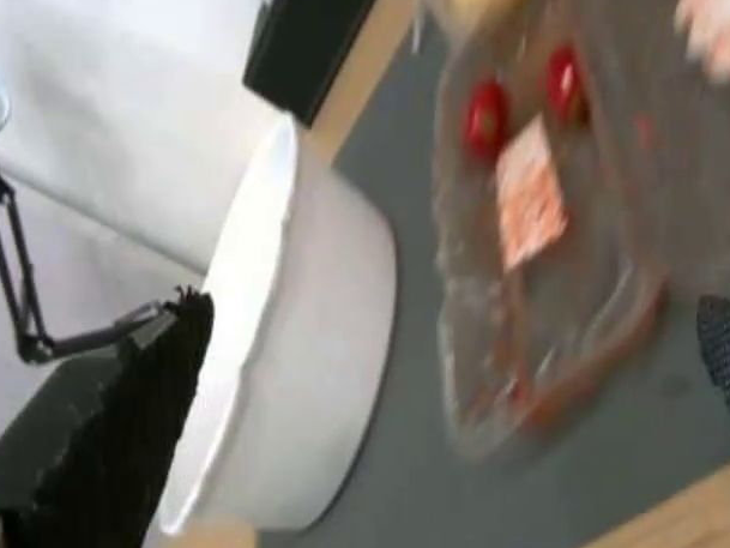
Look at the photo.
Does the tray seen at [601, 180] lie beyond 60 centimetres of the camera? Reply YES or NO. NO
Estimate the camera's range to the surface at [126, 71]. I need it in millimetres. 874 millimetres
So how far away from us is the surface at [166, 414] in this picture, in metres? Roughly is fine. 0.11 metres
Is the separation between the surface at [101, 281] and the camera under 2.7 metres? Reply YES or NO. YES
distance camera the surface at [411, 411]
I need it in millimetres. 347 millimetres
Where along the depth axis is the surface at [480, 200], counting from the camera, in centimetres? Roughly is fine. 30 centimetres
